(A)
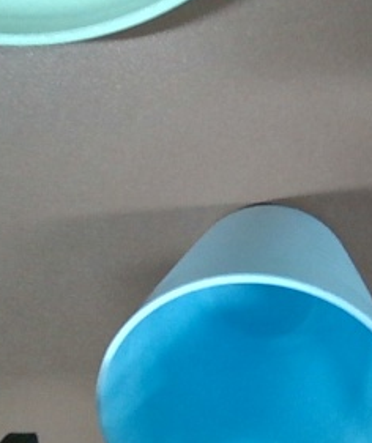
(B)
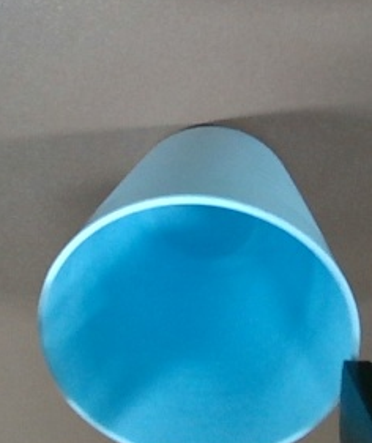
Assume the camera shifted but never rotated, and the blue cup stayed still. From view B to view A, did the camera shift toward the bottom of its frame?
no

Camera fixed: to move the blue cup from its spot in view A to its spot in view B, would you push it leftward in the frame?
yes

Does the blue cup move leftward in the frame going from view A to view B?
yes

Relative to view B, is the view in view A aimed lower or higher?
higher

